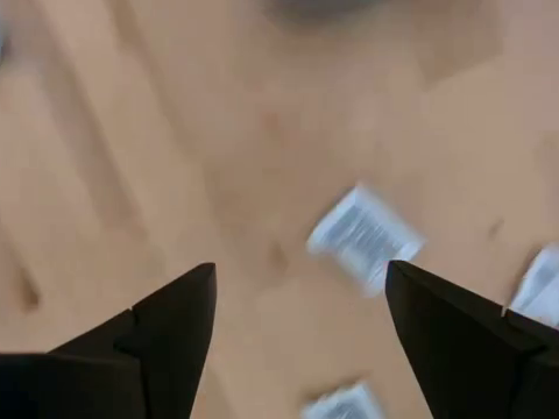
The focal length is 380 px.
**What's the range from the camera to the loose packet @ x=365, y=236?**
Its depth is about 9.1 in.

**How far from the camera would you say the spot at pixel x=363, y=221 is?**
About 9.0 in from the camera.

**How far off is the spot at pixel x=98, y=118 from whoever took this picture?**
Around 9.0 in.

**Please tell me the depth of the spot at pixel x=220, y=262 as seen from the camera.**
Roughly 9.5 in from the viewpoint.

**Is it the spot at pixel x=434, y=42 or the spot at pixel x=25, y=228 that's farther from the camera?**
That's the spot at pixel x=25, y=228.

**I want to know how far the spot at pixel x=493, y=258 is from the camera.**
Depth: 9.0 in.

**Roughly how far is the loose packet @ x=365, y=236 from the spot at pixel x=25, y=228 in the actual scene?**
I get 8.8 in.

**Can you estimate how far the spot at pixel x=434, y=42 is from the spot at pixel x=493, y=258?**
About 5.1 in.

